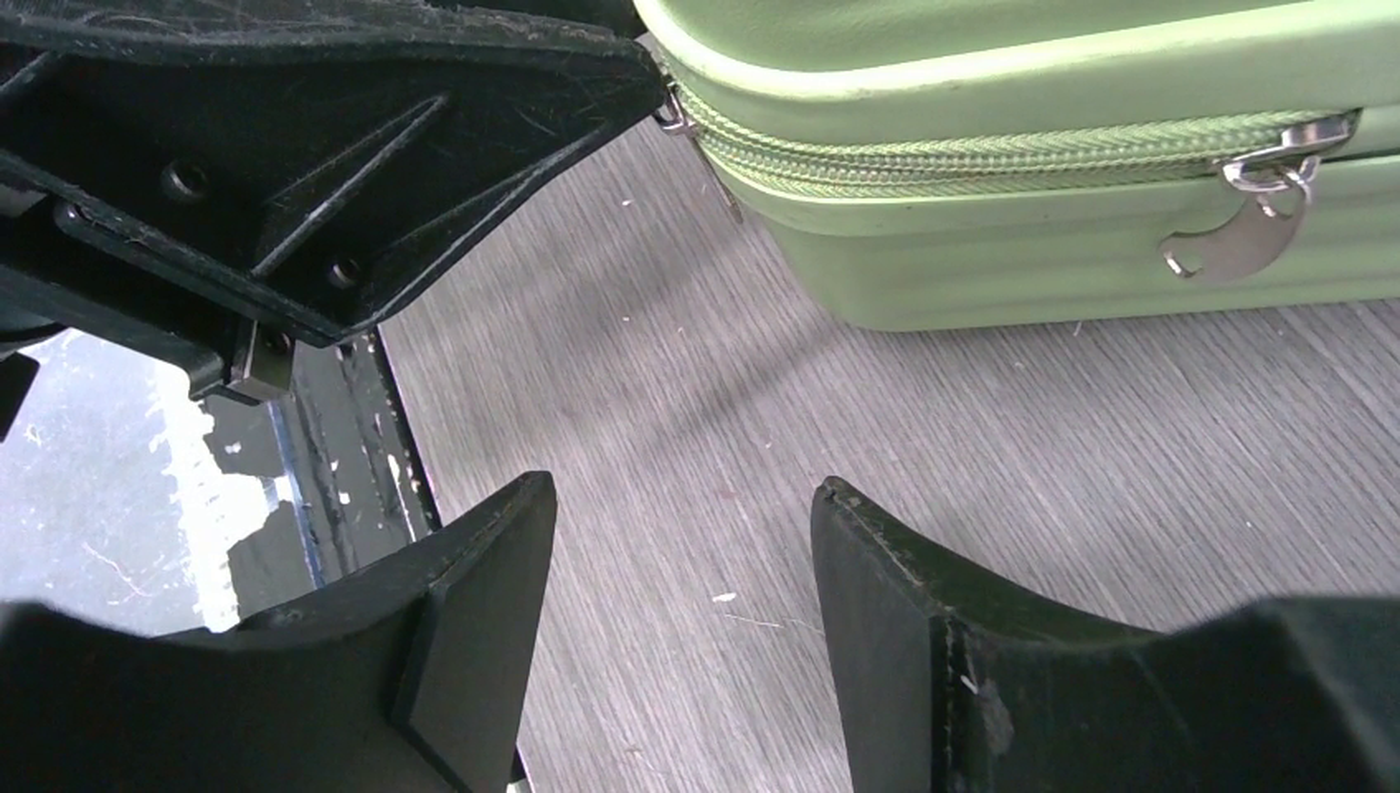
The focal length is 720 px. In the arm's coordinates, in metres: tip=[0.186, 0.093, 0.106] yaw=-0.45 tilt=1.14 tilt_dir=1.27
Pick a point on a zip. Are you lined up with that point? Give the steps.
Zip: pixel (1262, 149)
Spot straight below the gripper: (774, 525)
Offset right in the picture ≈ 0.097 m
Offset up in the picture ≈ 0.038 m
Picture right, in the arm's axes = (cos(yaw), sin(yaw)) = (cos(-0.45), sin(-0.45)) = (0.900, -0.435)
Picture up, in the arm's axes = (-sin(yaw), cos(yaw)) = (0.435, 0.900)
Move = offset right * picture right + offset up * picture up = 0.097 * (0.900, -0.435) + 0.038 * (0.435, 0.900) = (0.104, -0.008) m
Target = tip + move = (0.186, 0.093) + (0.104, -0.008) = (0.290, 0.085) m
Length of the move = sqrt(0.104^2 + (-0.008)^2) = 0.104 m
Lined up (within 0.02 m)? 0.104 >= 0.02, so no
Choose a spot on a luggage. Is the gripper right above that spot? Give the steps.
Luggage: pixel (1012, 161)
Spot straight below the gripper: (774, 525)
Offset right in the picture ≈ 0.066 m
Offset up in the picture ≈ 0.043 m
Picture right, in the arm's axes = (cos(yaw), sin(yaw)) = (cos(-0.45), sin(-0.45)) = (0.900, -0.435)
Picture up, in the arm's axes = (-sin(yaw), cos(yaw)) = (0.435, 0.900)
Move = offset right * picture right + offset up * picture up = 0.066 * (0.900, -0.435) + 0.043 * (0.435, 0.900) = (0.078, 0.010) m
Target = tip + move = (0.186, 0.093) + (0.078, 0.010) = (0.264, 0.103) m
Length of the move = sqrt(0.078^2 + 0.010^2) = 0.079 m
Lined up (within 0.02 m)? 0.079 >= 0.02, so no
